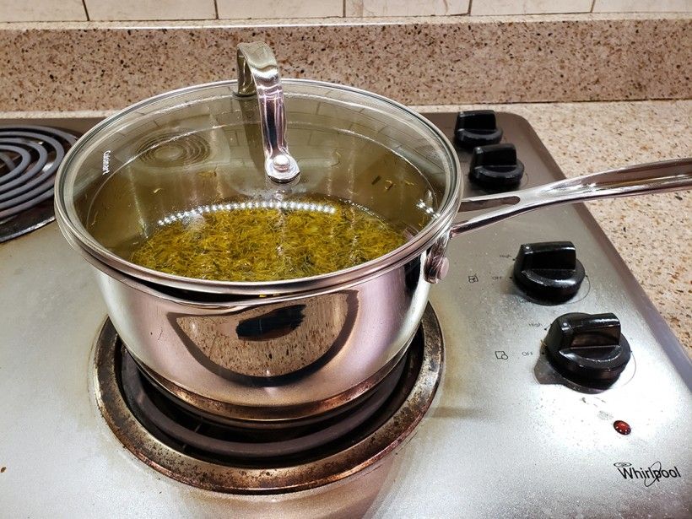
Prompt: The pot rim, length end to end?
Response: 16.8 cm.

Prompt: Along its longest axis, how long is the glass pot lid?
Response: 22.4 cm.

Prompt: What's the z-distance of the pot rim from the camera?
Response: 33.0 cm.

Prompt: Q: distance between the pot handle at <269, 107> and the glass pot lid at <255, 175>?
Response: 6.1 cm.

